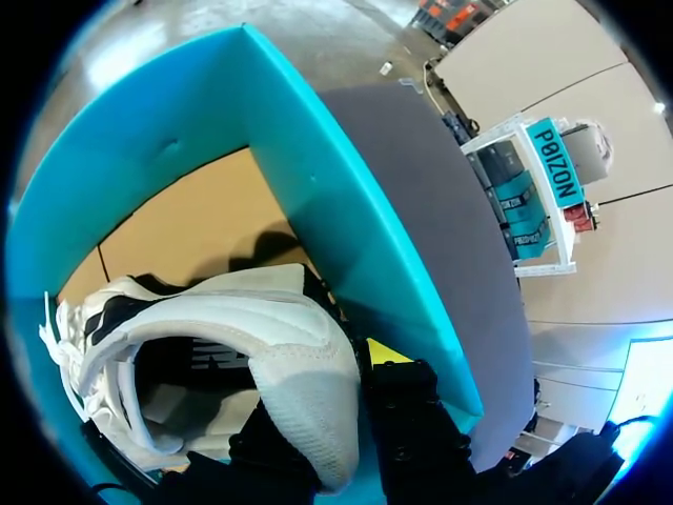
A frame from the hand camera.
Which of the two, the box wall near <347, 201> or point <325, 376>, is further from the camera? The box wall near <347, 201>.
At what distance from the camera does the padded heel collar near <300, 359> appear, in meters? 0.064m.
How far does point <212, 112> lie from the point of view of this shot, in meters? 0.121m.
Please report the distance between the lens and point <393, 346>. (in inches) 5.6in.
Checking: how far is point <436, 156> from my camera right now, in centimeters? 29.3cm.
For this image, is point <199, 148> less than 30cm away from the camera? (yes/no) Yes.
